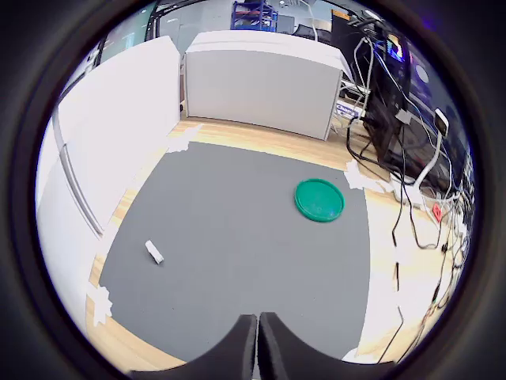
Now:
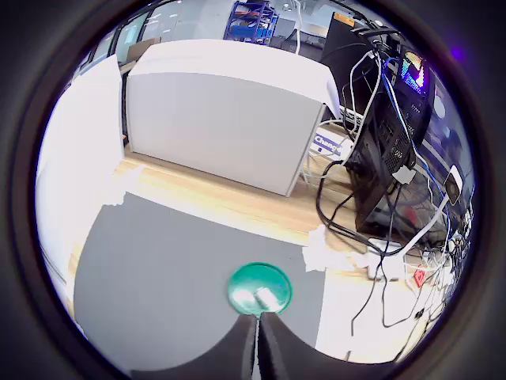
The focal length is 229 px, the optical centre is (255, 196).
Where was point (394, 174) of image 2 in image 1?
[396, 116]
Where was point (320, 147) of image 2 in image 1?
[341, 112]
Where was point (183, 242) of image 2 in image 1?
[251, 169]
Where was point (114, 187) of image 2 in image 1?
[174, 140]
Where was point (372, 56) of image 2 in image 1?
[366, 41]
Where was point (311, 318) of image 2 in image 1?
[361, 224]
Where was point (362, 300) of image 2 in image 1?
[395, 216]
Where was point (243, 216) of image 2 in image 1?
[294, 151]
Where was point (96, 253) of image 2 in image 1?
[157, 191]
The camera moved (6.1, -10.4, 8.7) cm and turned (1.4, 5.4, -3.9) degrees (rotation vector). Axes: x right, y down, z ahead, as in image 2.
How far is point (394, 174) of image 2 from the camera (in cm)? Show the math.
In image 1: (396, 116)
Lens distortion: too large to triangulate
Depth ≈ 27.1 cm
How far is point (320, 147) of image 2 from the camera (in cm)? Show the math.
In image 1: (341, 112)
Lens distortion: too large to triangulate
Depth ≈ 52.8 cm
